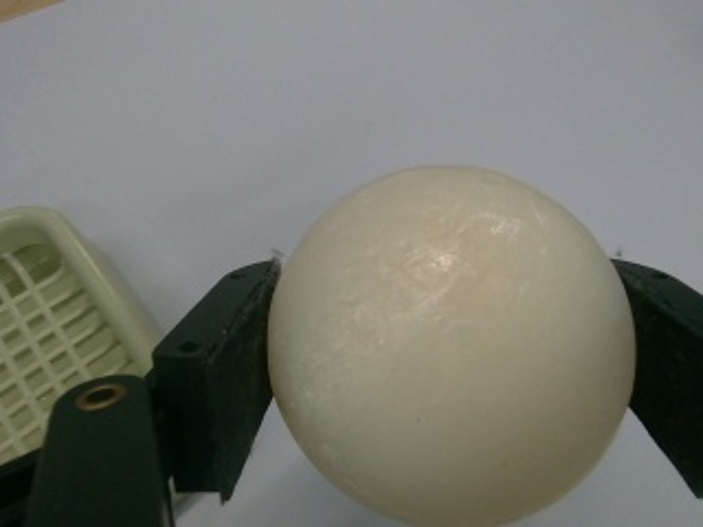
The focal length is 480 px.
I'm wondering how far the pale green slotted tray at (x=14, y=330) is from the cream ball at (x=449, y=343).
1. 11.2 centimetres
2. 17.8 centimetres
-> 2
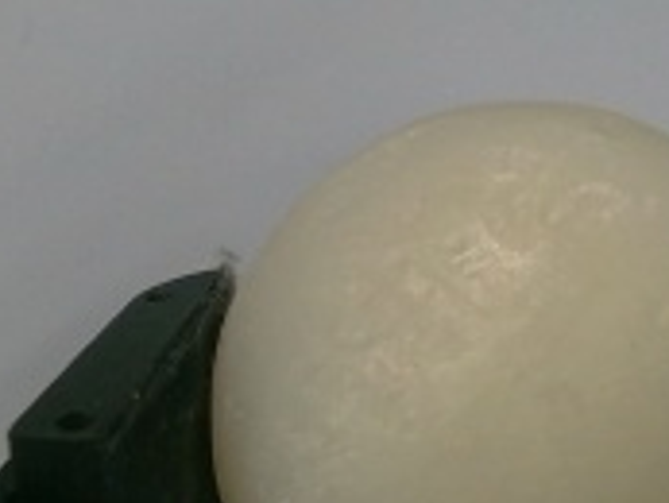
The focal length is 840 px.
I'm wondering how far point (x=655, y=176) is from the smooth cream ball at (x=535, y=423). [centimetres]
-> 2.7 centimetres.
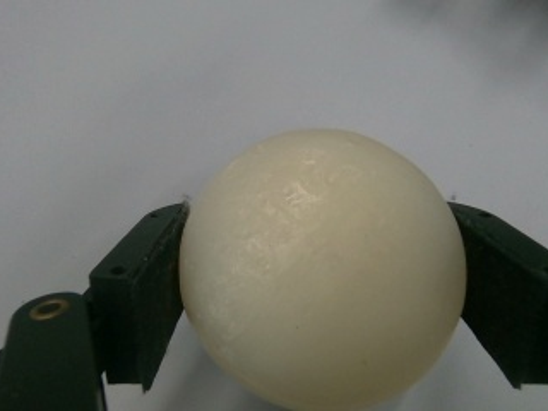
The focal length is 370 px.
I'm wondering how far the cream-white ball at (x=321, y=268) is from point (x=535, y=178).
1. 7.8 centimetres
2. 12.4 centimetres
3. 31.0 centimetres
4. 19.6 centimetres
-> 2
